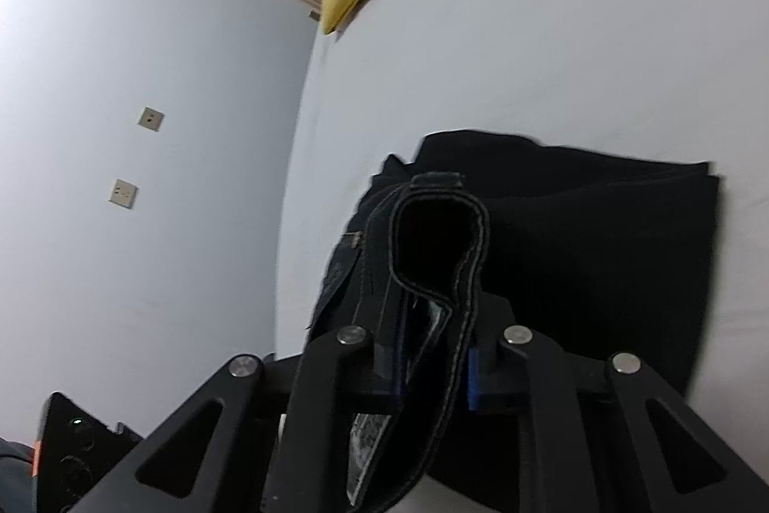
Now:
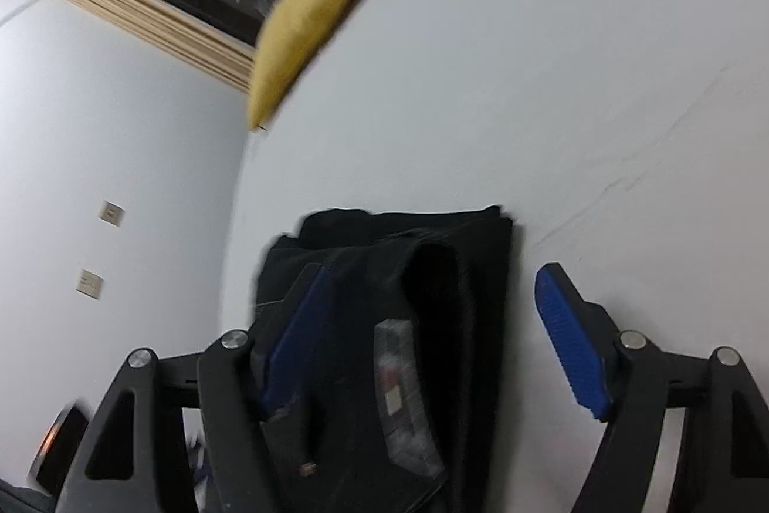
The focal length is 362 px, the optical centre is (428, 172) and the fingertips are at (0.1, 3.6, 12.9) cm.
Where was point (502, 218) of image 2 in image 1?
[711, 176]
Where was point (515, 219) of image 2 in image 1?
[723, 178]
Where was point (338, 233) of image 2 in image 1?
[484, 160]
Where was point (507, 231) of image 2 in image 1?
[714, 190]
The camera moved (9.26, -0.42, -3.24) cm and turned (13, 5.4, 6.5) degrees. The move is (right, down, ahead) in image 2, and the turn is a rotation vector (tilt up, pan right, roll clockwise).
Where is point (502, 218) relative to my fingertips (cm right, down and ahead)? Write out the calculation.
In image 1: (711, 176)
Lens distortion: too large to triangulate
Estimated depth ≈ 18.0 cm
Right of the camera = (x - centre x) * depth / focal length = (502 - 428) * 18.0 / 362 = 3.7 cm
Down from the camera = (y - centre y) * depth / focal length = (218 - 172) * 18.0 / 362 = 2.3 cm
From the fingertips = (right, down, depth) - fingertips = (3.7, 2.3, 18.0) - (0.1, 3.6, 12.9) = (3.6, -1.3, 5.1) cm
Is that point where the fingertips would close? no
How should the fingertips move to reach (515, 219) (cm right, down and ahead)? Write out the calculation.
In image 1: (723, 178)
Lens distortion: too large to triangulate
Estimated depth ≈ 18.4 cm
Right of the camera = (x - centre x) * depth / focal length = (515 - 428) * 18.4 / 362 = 4.4 cm
Down from the camera = (y - centre y) * depth / focal length = (219 - 172) * 18.4 / 362 = 2.4 cm
From the fingertips = (right, down, depth) - fingertips = (4.4, 2.4, 18.4) - (0.1, 3.6, 12.9) = (4.3, -1.2, 5.5) cm
Is that point where the fingertips would close? no
